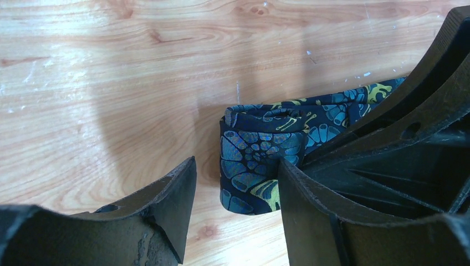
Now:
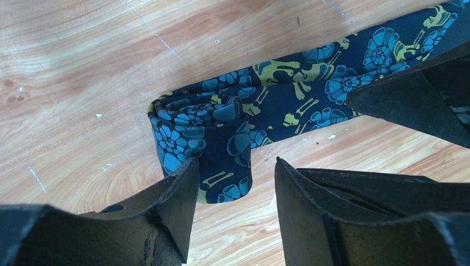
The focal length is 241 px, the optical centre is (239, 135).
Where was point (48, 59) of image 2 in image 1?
out of view
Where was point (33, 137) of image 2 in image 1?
[254, 52]
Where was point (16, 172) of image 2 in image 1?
[224, 82]
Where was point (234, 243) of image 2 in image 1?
hidden
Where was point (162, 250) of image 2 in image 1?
on the gripper
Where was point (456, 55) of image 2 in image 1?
moved
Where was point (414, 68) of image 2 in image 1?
moved
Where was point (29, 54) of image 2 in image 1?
out of view
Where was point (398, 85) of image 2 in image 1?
moved
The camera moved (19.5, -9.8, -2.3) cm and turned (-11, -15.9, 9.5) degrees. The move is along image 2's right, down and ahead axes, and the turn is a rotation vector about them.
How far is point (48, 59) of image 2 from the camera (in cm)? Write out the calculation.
Match in image 1: out of view, so can't triangulate
Estimated depth ~ 16.2 cm
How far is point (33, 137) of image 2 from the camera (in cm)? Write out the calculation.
Match in image 1: (254, 52)
Lens distortion: small
Without the rotation = (254, 52) rotated by (11, 15.9, -9.5) degrees = (308, -18)
Parallax in x = 308 - 33 = 275 px
Pixels from centre = 308 - 239 = 69 px
Depth = (focal length * move right - pixels from centre * move ahead) / parallax = (241 * 19.5 - 69 * (-2.3)) / 275 = (4699.5 - (-158.7)) / 275 = 4858.2 / 275 = 17.7 cm
